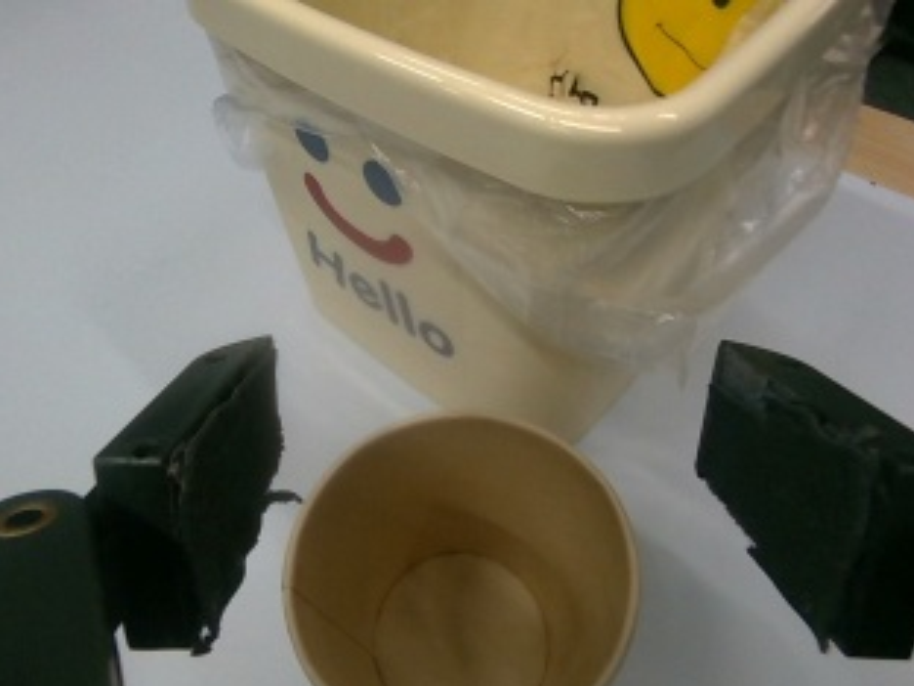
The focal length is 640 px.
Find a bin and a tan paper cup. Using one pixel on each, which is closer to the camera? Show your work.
Bin: pixel (534, 209), depth ~ 13.1 cm
Tan paper cup: pixel (464, 567), depth ~ 21.1 cm
Depths: 13.1 < 21.1
Closer: bin
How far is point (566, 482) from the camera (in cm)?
15.7
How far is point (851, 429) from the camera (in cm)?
7.1
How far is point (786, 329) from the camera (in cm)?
26.5
